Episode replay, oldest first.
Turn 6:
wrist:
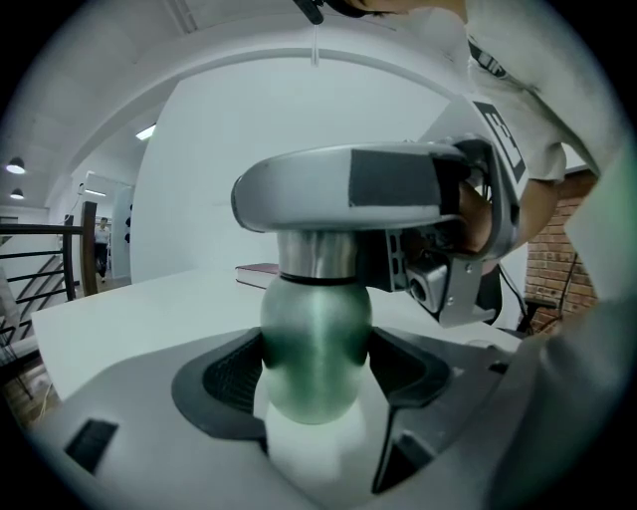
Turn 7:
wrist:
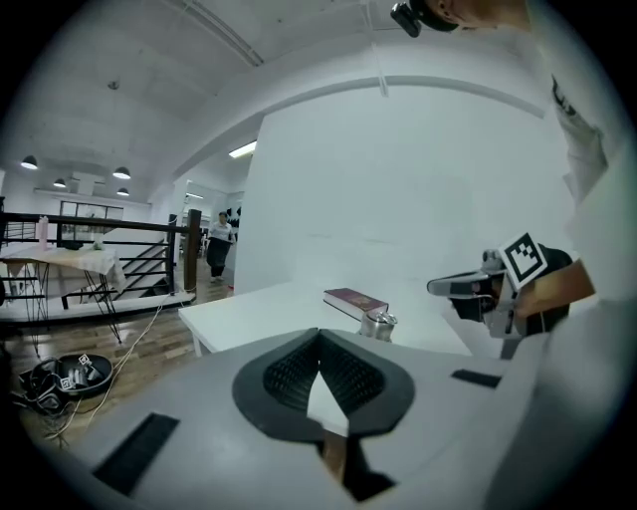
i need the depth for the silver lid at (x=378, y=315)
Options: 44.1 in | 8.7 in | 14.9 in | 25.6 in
8.7 in

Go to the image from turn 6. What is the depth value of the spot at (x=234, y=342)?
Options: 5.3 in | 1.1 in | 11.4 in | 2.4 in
2.4 in

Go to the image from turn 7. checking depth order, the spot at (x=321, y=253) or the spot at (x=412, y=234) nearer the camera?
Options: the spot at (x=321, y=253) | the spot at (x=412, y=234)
the spot at (x=412, y=234)

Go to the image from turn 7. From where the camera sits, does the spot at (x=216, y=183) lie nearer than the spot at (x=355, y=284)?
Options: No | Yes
No

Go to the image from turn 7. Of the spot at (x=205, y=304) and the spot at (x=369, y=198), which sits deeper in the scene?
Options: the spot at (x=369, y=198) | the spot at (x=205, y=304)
the spot at (x=369, y=198)

